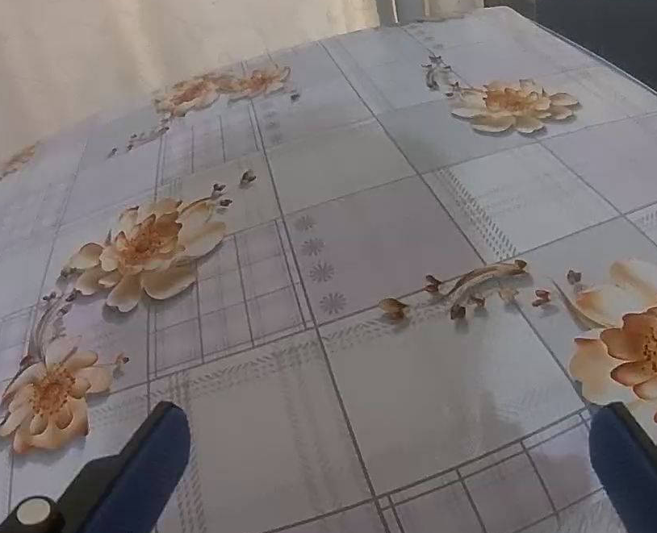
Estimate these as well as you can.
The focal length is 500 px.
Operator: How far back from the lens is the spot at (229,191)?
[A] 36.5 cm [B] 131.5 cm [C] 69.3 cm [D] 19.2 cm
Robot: [A] 36.5 cm
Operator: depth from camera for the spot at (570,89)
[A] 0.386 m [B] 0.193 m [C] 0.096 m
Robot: [A] 0.386 m
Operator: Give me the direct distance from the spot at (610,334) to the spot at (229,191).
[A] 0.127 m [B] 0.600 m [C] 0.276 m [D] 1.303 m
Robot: [C] 0.276 m
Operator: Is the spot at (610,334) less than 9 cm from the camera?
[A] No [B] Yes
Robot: [A] No
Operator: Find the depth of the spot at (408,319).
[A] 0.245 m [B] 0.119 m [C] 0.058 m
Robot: [A] 0.245 m
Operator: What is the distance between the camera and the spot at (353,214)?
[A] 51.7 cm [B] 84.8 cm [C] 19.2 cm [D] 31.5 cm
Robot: [D] 31.5 cm
